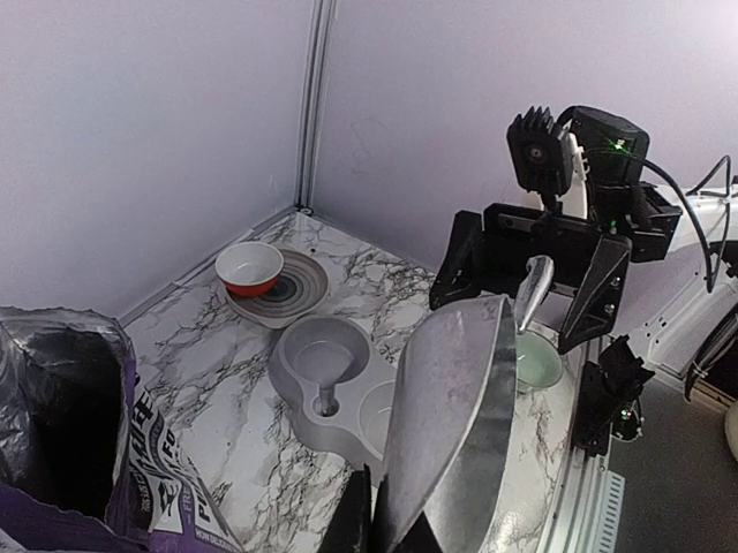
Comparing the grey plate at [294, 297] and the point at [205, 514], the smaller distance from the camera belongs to the point at [205, 514].
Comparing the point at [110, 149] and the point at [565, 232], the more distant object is the point at [110, 149].
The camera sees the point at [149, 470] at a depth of 21.8 cm.
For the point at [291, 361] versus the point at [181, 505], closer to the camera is the point at [181, 505].
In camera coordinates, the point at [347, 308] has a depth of 68.5 cm.
